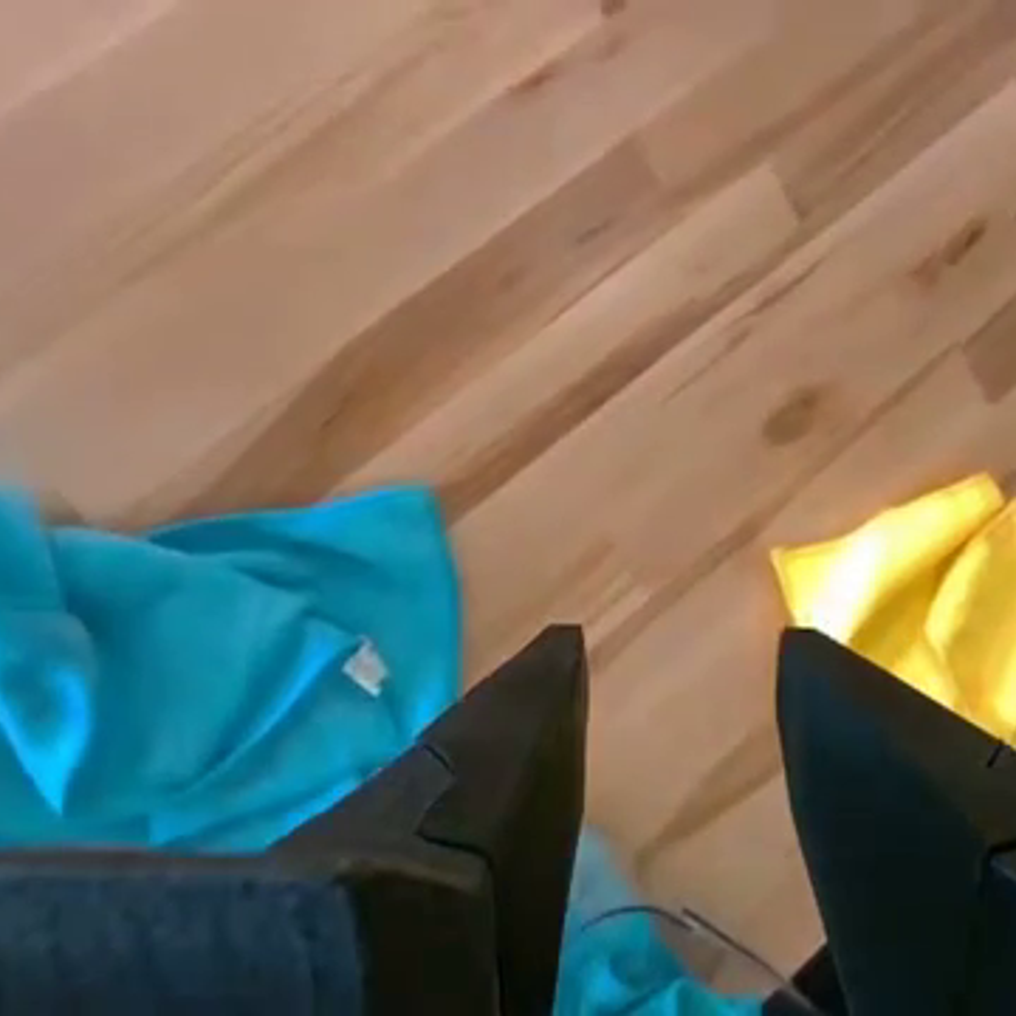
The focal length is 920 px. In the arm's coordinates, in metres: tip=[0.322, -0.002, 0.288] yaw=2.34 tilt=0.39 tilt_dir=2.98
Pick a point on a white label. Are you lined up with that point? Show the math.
White label: pixel (368, 673)
Where the gripper would land: (419, 484)
Offset right in the image ≈ -0.026 m
Offset up in the image ≈ -0.078 m
Image right, in the arm's axes = (cos(yaw), sin(yaw)) = (cos(2.34), sin(2.34)) = (-0.696, 0.718)
Image up, in the arm's axes = (-sin(yaw), cos(yaw)) = (-0.718, -0.696)
Move = offset right · image right + offset up · image up = -0.026 · (-0.696, 0.718) + (-0.078) · (-0.718, -0.696) = (0.074, 0.036) m
Goal = tip + move = (0.322, -0.002) + (0.074, 0.036) = (0.396, 0.034) m
Distance to move = √(0.074² + 0.036²) = 0.082 m
Lined up (within 0.02 m)? 0.082 ≥ 0.02, so no
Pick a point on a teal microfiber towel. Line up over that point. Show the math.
Teal microfiber towel: pixel (60, 687)
Where the gripper would land: (419, 484)
Offset right in the image ≈ -0.134 m
Offset up in the image ≈ -0.065 m
Image right, in the arm's axes = (cos(yaw), sin(yaw)) = (cos(2.34), sin(2.34)) = (-0.696, 0.718)
Image up, in the arm's axes = (-sin(yaw), cos(yaw)) = (-0.718, -0.696)
Move = offset right · image right + offset up · image up = -0.134 · (-0.696, 0.718) + (-0.065) · (-0.718, -0.696) = (0.140, -0.051) m
Goal = tip + move = (0.322, -0.002) + (0.140, -0.051) = (0.462, -0.053) m
Distance to move = √(0.140² + (-0.051)²) = 0.149 m
Lined up before moving (within 0.02 m)? 0.149 ≥ 0.02, so no
